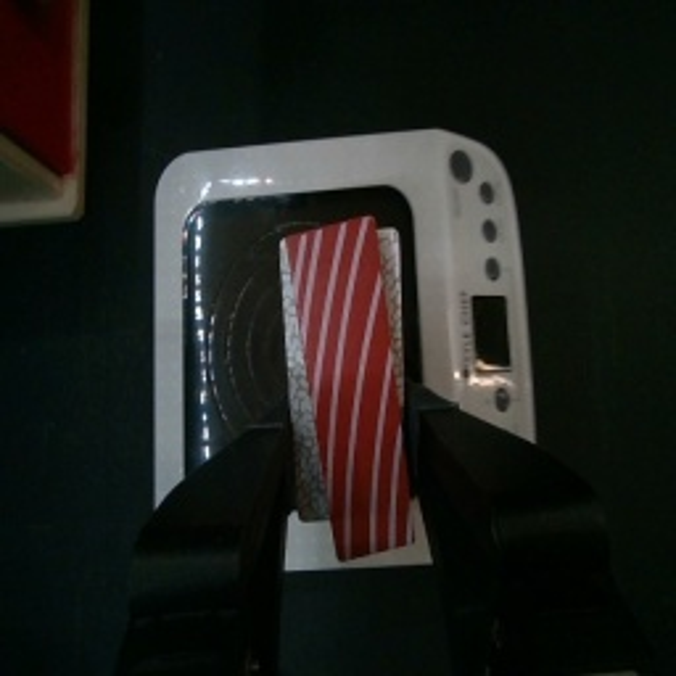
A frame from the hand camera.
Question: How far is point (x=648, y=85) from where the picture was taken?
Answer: 0.189 m

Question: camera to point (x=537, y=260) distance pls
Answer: 0.186 m

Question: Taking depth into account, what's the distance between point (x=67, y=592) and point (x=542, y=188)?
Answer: 0.260 m

